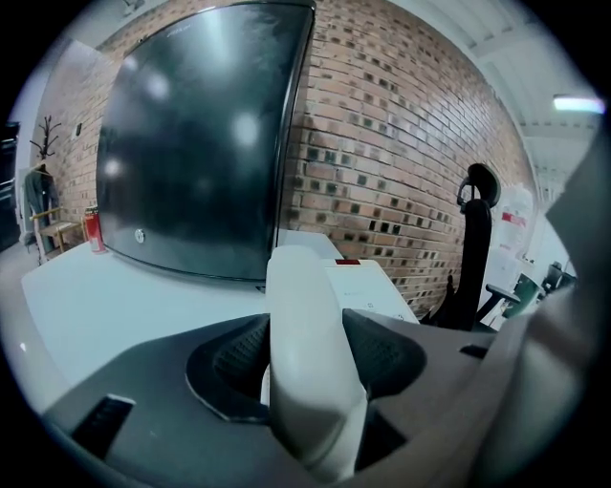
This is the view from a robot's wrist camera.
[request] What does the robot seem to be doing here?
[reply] Gripping a pale, elongated object
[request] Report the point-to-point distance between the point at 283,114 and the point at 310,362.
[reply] 21.3 cm
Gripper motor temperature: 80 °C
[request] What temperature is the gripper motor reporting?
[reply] 80 °C
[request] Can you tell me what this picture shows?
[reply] A fisheye view from a gripper holding a pale, elongated object near a white table, with a large dark screen and a brick wall behind it.
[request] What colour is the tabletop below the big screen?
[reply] White
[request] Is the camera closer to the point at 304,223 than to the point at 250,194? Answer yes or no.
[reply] No
